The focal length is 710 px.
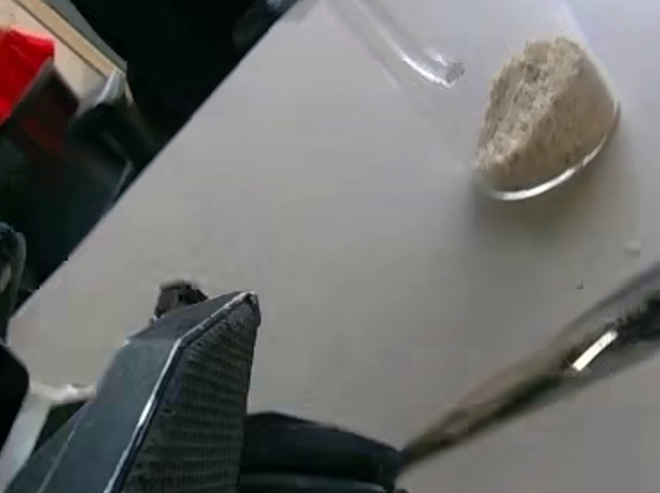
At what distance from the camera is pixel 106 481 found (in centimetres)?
6.2

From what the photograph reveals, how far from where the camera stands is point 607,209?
228 millimetres

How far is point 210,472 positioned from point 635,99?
225 mm

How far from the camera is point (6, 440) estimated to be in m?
0.176

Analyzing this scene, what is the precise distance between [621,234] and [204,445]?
0.174 metres

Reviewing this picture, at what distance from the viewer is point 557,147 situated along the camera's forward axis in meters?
0.237

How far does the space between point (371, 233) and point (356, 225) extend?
1.5 cm

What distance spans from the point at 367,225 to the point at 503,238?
0.271 ft

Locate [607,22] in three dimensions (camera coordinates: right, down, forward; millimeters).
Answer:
(117, -95, 292)

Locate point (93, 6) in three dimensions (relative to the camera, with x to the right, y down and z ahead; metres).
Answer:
(-0.275, -0.282, 0.868)

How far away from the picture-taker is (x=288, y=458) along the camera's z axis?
6.53 inches

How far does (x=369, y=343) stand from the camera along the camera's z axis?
0.887 feet

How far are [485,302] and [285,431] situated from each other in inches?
3.85

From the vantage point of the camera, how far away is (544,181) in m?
0.241

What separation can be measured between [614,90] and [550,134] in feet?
0.158

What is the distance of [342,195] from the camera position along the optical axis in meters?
0.361

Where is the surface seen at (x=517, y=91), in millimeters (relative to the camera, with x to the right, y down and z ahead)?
(62, -51, 230)

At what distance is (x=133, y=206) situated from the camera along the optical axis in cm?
71.2
